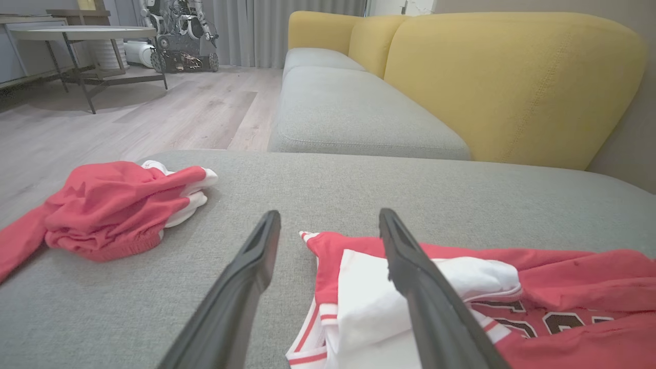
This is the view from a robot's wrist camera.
How far does the surface at (83, 49) lie from the point of view of this shot? No need to be exact. about 2.4 m
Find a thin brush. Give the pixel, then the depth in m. I can't answer that: there isn't a thin brush in the photo.
Between the surface at (425, 166) and the surface at (144, 28), which is further from where the shot was taken? the surface at (144, 28)
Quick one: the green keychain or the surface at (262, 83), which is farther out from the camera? I'd need a view that shows the green keychain, and this one doesn't.
Let me check the distance from the table near (82, 36) to the surface at (180, 61). No need to be exact. about 1.5 m
